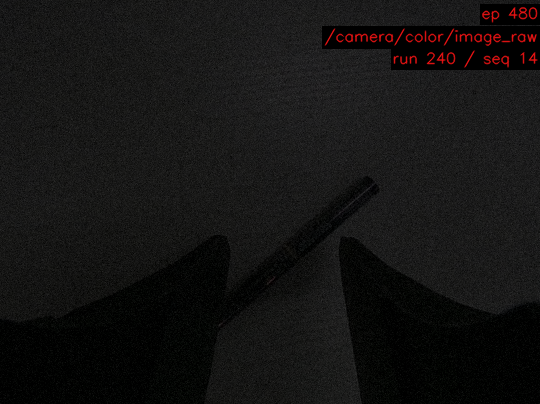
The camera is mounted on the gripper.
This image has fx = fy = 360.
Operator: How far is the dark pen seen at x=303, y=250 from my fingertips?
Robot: 14 millimetres
